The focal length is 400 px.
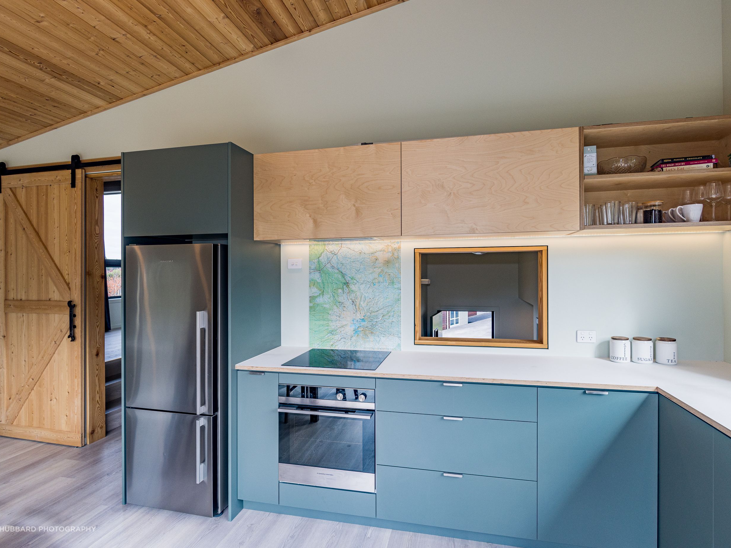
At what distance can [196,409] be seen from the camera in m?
2.26

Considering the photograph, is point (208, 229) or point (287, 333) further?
point (287, 333)

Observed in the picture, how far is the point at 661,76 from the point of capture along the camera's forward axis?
2.43 m

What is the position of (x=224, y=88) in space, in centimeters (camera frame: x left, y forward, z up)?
(109, 310, 143)

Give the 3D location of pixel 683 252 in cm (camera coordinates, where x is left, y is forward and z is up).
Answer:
(-186, 239, 13)

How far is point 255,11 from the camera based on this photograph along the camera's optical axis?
101 inches

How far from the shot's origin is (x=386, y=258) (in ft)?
9.09

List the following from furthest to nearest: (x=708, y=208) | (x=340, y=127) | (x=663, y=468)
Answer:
(x=340, y=127) → (x=708, y=208) → (x=663, y=468)

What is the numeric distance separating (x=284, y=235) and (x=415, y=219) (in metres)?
0.83

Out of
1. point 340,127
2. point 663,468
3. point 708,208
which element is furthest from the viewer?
point 340,127

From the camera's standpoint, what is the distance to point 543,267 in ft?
8.43

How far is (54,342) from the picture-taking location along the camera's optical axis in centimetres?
338

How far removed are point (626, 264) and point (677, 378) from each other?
0.74 m

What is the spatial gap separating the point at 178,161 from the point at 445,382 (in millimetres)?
1990

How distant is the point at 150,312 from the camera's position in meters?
2.37

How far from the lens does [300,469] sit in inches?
90.3

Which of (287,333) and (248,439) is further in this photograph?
(287,333)

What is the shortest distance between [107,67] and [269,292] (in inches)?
78.6

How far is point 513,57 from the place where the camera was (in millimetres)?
2601

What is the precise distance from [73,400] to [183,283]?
2.00 meters

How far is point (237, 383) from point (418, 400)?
3.51 ft

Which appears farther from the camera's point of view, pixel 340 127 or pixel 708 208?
pixel 340 127

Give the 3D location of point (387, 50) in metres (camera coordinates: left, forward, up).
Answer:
(-0.15, 2.80, 1.55)
